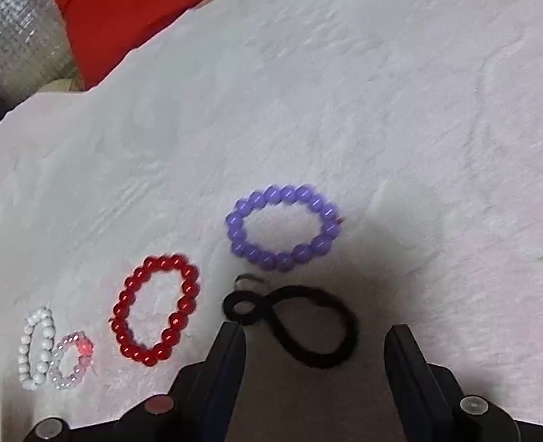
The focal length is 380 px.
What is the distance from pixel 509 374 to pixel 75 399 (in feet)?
0.801

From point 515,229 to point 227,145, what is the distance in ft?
0.600

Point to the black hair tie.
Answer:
(303, 329)

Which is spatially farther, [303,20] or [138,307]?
[303,20]

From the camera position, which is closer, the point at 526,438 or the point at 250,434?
the point at 526,438

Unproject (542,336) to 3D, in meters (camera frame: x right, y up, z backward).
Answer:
(0.097, -0.042, -0.109)

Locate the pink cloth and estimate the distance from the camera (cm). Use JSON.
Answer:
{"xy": [490, 104], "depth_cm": 16.8}

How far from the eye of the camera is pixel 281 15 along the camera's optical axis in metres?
0.326

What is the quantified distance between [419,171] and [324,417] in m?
0.118

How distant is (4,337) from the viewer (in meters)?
0.308

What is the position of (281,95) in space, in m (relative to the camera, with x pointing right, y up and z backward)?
(0.006, 0.086, -0.253)

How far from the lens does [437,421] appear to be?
0.071 m

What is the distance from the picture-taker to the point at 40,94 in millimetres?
598

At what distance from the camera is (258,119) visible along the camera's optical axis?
0.250 m

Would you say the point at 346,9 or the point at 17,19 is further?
the point at 17,19

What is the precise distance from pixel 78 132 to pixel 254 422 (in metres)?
0.443

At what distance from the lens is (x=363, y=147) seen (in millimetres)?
195

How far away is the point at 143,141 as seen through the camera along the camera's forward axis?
0.322 metres

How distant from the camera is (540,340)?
10.9cm
